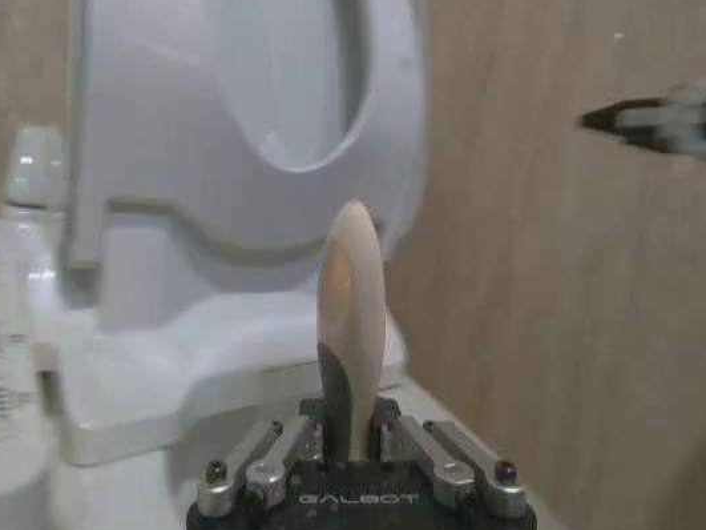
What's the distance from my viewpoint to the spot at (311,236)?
Close to 48.2 cm.
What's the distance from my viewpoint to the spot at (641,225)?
Close to 64.0 cm.
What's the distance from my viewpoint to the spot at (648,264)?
Close to 63.6 cm.
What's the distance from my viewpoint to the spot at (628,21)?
Close to 65.7 cm.
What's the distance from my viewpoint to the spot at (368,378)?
Close to 15.9 cm.
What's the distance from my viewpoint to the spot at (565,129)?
Close to 70.8 cm.
